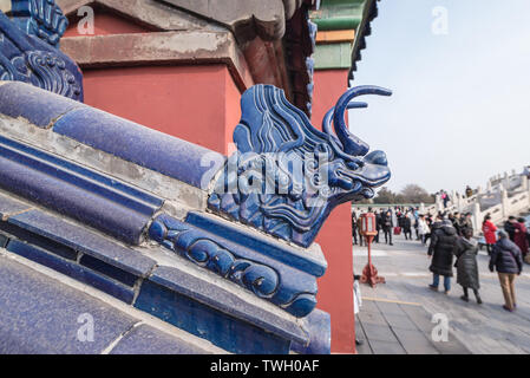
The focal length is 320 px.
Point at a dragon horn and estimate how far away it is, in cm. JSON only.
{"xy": [340, 122], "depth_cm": 64.2}
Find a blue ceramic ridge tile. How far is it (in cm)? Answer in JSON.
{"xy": [142, 145], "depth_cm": 60.5}
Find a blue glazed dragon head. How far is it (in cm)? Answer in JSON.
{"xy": [294, 165], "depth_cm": 61.3}
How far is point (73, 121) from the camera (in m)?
0.628
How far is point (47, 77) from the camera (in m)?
0.805
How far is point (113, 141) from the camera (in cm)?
60.9
